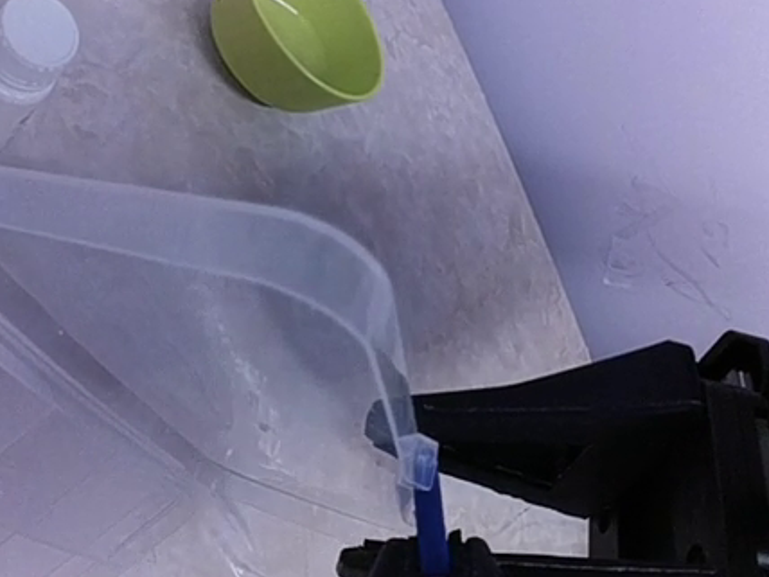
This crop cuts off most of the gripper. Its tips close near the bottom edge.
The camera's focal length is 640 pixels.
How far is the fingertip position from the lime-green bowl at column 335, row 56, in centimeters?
33.1 cm

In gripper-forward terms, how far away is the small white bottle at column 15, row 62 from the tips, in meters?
0.102 m

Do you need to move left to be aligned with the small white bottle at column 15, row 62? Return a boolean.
true

